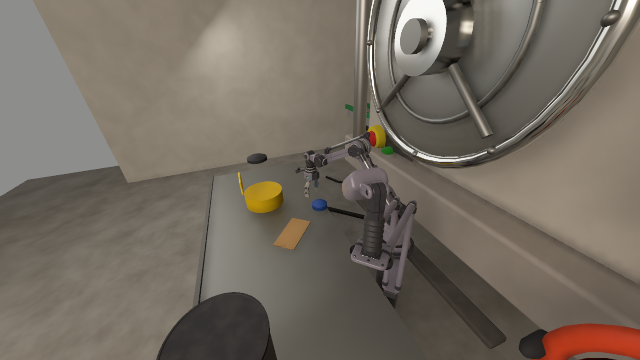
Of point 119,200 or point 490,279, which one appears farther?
point 119,200

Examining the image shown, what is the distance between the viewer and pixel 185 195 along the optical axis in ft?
10.305

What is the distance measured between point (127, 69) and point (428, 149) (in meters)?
3.763

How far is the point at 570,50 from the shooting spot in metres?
0.542

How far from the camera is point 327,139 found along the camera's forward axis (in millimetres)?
4363

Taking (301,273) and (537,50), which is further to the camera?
(301,273)

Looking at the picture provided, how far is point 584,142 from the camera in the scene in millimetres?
710

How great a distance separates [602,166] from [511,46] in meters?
0.452

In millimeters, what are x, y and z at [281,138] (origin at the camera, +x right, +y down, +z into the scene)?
(-680, -733, 4051)

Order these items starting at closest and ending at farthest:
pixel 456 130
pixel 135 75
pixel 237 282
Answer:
pixel 456 130, pixel 237 282, pixel 135 75

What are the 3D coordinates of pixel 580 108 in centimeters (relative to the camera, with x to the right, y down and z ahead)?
(79.8, -21.9, 70.3)

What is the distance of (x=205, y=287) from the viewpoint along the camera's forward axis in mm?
994

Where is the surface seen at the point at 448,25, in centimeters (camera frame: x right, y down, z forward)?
(39.9, -47.9, 71.2)

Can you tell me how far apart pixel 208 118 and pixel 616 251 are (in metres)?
4.017

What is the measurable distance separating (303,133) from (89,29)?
2.957 meters

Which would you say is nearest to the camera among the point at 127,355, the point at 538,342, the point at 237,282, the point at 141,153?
the point at 538,342

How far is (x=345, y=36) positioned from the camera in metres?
3.658

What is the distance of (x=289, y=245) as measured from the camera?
3.867 ft

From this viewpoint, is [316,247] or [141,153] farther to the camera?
[141,153]

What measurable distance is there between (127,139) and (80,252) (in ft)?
5.554

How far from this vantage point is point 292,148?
13.797 feet

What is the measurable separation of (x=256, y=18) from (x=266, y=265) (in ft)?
11.215

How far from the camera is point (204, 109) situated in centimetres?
344.9
